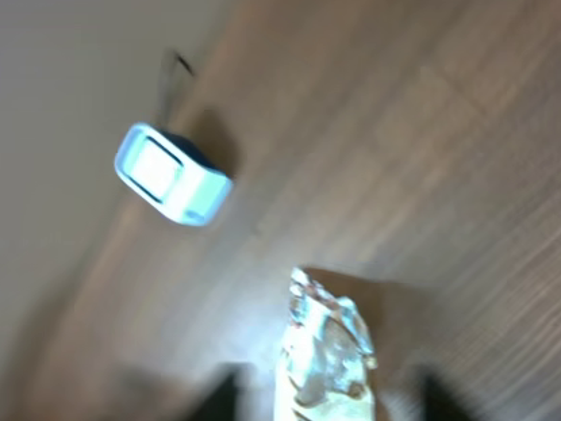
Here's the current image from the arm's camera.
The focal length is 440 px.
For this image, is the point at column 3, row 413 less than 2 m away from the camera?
Yes.
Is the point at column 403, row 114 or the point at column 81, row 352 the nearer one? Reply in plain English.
It's the point at column 403, row 114.
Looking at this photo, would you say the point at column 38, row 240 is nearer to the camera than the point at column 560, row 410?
No.
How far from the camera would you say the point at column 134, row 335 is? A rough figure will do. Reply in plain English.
The depth is 0.74 m.
